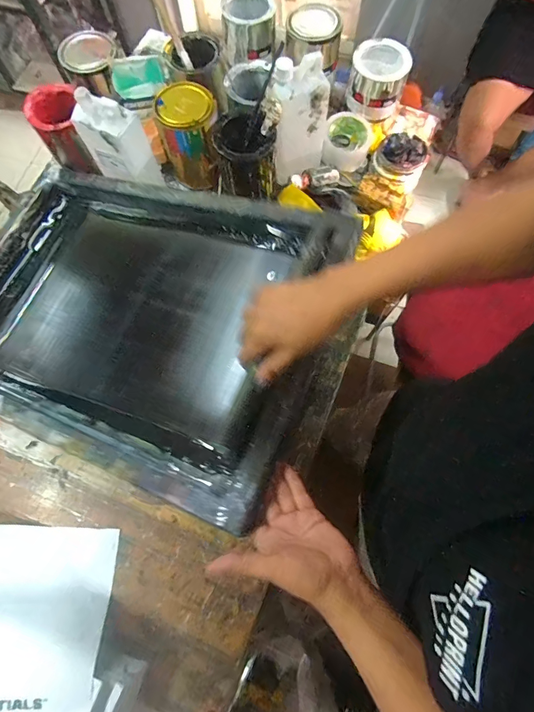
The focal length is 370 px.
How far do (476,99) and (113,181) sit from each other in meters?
1.394

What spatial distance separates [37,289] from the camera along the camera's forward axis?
71.2cm

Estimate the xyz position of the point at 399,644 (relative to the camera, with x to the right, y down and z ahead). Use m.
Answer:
(0.120, 0.262, 0.335)

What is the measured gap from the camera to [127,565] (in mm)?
591

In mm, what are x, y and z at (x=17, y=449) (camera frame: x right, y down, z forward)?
(-424, 159, 653)

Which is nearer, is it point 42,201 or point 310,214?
point 310,214

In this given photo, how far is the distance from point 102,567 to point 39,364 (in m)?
0.339

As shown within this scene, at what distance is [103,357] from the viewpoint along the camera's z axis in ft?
1.973

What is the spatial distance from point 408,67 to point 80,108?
597 mm

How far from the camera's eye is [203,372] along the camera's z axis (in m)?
0.557

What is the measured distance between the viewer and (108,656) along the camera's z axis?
1.730 ft

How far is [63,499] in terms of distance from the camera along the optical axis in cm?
62.7

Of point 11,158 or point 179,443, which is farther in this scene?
point 11,158

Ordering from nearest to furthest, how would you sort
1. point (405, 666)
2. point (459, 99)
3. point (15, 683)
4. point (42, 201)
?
1. point (405, 666)
2. point (15, 683)
3. point (42, 201)
4. point (459, 99)

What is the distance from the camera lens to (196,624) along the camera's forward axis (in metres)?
0.562

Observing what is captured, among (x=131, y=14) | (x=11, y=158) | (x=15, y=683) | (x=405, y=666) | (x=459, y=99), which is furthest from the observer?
(x=11, y=158)

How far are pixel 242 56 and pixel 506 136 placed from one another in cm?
130.1

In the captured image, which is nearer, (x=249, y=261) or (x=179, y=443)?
(x=179, y=443)

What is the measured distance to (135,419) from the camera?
55.0 centimetres

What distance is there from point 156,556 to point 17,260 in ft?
1.971

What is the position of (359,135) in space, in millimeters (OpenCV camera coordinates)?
(191, -456, 766)

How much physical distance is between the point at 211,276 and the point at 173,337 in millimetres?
118

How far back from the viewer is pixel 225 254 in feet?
2.014
